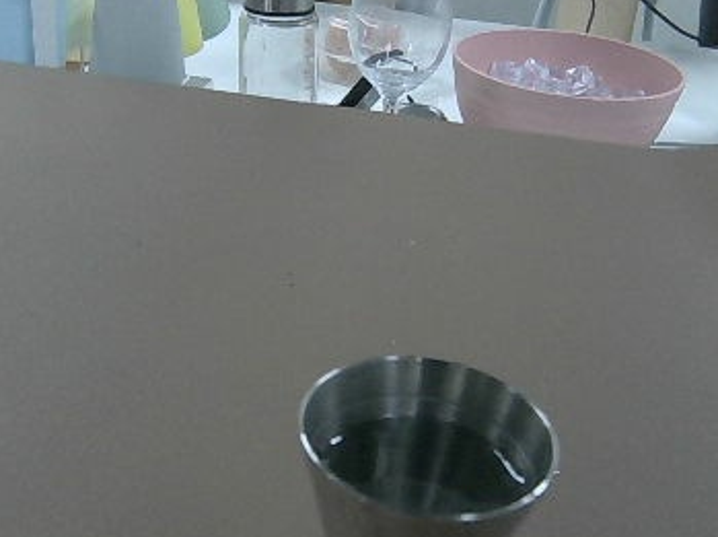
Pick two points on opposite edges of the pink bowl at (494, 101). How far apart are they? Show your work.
True size ≈ 17.7 cm
Opposite edges: (454, 70), (677, 98)
Size in pixels = √((677 − 454)² + (98 − 70)²) = 225 px
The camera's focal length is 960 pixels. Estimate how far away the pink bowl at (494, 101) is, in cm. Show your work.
Distance from the camera = focal length × true size ÷ size in pixels = 960 × 17.7 ÷ 225 = 75.5 cm
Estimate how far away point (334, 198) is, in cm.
52.8
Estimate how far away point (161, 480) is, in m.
0.323
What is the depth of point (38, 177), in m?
0.523
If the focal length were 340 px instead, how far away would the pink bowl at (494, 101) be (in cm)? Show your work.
Distance from the camera = focal length × true size ÷ size in pixels = 340 × 17.7 ÷ 225 = 26.7 cm
